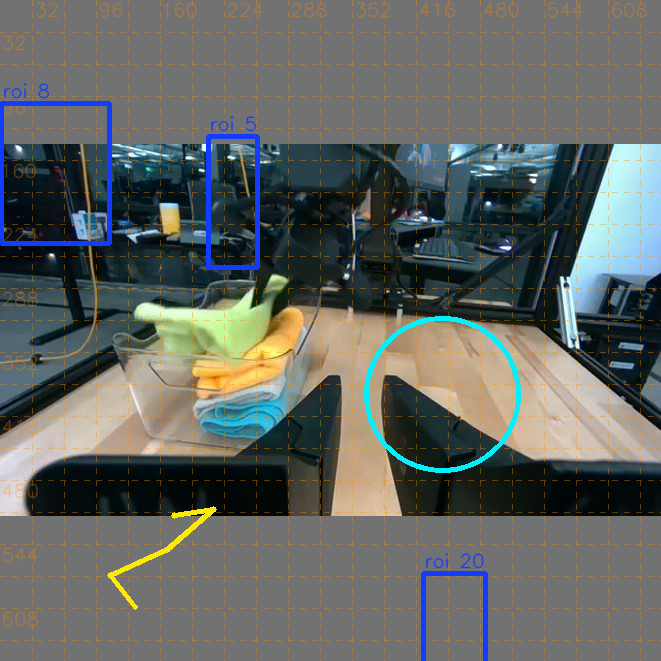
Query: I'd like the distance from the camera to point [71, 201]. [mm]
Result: The depth of point [71, 201] is 2204mm.
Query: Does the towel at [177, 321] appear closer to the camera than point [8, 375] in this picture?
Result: yes
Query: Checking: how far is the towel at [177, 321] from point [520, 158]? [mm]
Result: A string stretched from the towel at [177, 321] to point [520, 158] would measure 3132mm.
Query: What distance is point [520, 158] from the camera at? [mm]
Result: The z-distance from the camera to point [520, 158] is 2622mm.
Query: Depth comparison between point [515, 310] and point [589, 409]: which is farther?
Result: Between point [589, 409] and point [515, 310], the one that lies farther from the camera is point [515, 310].
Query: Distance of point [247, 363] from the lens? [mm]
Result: Relative to the camera, point [247, 363] sits at a depth of 328mm.
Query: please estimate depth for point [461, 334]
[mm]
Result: Along the camera's viewing axis, point [461, 334] is 667mm out.
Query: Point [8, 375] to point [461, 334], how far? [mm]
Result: Between point [8, 375] and point [461, 334], the distance is 2833mm.
